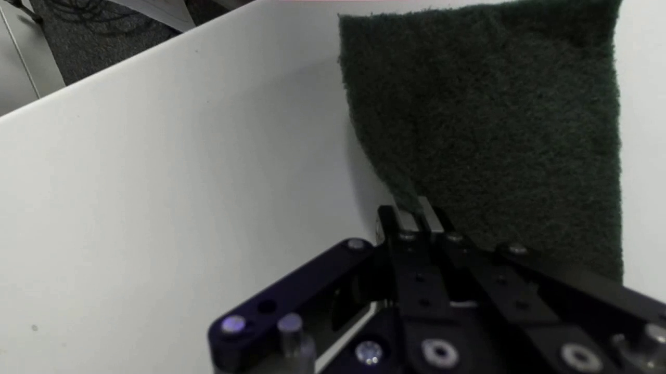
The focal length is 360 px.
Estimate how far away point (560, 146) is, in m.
0.16
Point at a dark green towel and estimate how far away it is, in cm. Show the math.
Pixel: (482, 82)
Endpoints: (360, 141), (618, 139)
Apparent span = √((618 - 360)² + (141 - 139)²) = 258 px
Real span ≈ 11.3 cm
Distance from the camera = focal length · real span / apparent span = 360 · 11.3 / 258 = 15.8 cm
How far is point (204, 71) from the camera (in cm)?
18.3
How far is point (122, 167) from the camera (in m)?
0.20
